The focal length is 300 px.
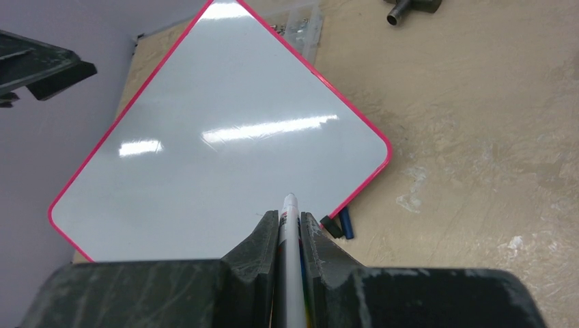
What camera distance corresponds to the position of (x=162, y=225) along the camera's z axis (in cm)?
39.0

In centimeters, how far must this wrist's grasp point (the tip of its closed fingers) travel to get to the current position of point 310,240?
4.7

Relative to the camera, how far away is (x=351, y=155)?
36.9cm

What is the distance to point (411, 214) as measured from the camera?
1.190 ft

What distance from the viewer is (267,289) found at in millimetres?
72

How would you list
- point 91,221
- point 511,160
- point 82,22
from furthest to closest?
1. point 82,22
2. point 91,221
3. point 511,160

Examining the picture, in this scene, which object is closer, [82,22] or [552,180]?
[552,180]

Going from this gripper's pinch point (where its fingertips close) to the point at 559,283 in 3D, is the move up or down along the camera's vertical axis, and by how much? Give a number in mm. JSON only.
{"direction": "down", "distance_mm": 84}

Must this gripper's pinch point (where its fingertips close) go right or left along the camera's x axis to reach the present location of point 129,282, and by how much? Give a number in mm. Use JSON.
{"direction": "left", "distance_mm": 17}

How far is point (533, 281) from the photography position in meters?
0.29

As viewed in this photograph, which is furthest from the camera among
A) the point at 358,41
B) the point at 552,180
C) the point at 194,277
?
the point at 358,41

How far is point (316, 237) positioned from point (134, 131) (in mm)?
363

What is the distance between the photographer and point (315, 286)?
2.64 inches

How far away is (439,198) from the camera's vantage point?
0.35 meters

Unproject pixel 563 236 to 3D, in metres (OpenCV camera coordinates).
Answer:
(0.264, 0.067, 0.288)

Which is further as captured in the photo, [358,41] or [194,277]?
[358,41]

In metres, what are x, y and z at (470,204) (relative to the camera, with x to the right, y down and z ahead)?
(0.199, 0.042, 0.335)

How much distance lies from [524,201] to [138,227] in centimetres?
46.4

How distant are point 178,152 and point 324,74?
0.862ft

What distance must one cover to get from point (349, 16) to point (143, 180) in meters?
0.41

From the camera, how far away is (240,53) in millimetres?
353

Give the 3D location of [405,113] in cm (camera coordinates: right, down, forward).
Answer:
(15.0, -7.4, 40.2)

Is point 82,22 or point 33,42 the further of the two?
point 82,22

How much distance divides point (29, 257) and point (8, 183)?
17.8 cm

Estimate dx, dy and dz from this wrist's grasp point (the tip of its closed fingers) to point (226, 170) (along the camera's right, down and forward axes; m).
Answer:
(-0.083, -0.023, 0.219)

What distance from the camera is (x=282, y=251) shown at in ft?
0.35

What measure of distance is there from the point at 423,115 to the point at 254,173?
0.765ft
